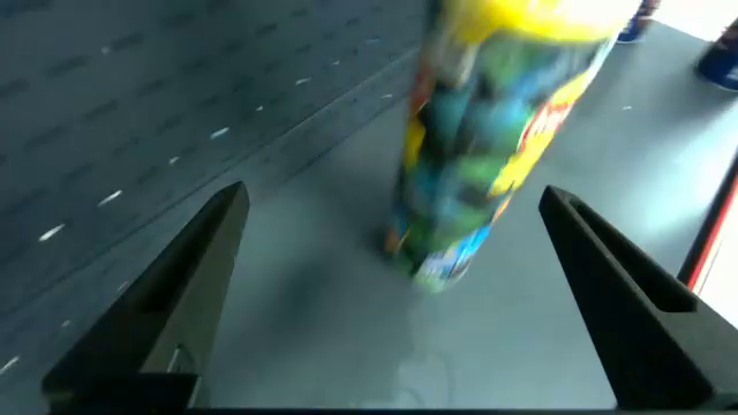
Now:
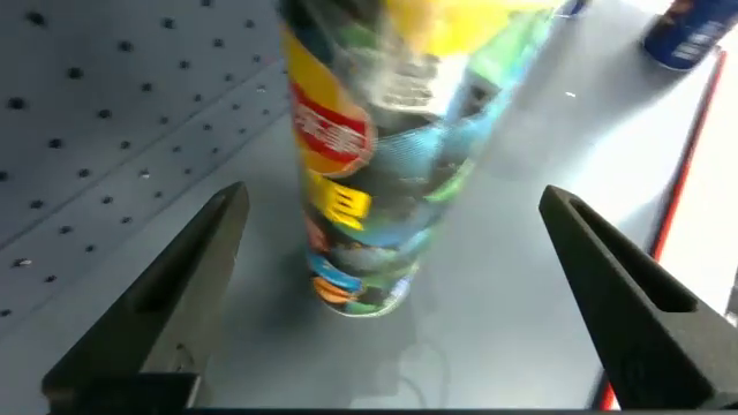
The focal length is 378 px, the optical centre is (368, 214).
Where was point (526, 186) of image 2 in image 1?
[586, 181]
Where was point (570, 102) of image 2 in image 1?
[626, 115]
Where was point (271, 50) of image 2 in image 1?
[378, 62]
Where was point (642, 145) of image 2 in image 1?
[696, 154]
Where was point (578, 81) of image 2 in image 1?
[634, 98]
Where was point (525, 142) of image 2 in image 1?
[585, 146]
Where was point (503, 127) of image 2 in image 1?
[565, 133]
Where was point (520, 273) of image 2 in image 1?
hidden
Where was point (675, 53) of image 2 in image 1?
[729, 75]
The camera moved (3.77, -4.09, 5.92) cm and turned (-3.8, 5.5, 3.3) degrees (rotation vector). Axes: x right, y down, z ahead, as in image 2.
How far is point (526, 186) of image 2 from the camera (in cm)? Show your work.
Match in image 1: (586, 181)
Lens distortion: small
With the camera's turn undone = (586, 181) rotated by (3.8, -5.5, -3.3) degrees = (539, 147)
Parallax in y = 147 - 186 = -39 px
Pixels from centre = 147 - 214 = -67 px
Depth = (focal length × move down - pixels from centre × move ahead) / parallax = (378 × (-4.09) - (-67) × 5.92) / (-39) = (-1546.02 - (-396.64)) / (-39) = -1149.38 / (-39) = 29.5 cm
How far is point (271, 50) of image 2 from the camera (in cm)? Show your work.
Match in image 1: (378, 62)
Lens distortion: small
With the camera's turn undone = (378, 62) rotated by (3.8, -5.5, -3.3) degrees = (332, 32)
Parallax in x = 332 - 271 = 61 px
Pixels from centre = 332 - 368 = -36 px
Depth = (focal length × move right - pixels from centre × move ahead) / parallax = (378 × 3.77 - (-36) × 5.92) / 61 = (1425.06 - (-213.12)) / 61 = 1638.18 / 61 = 26.9 cm
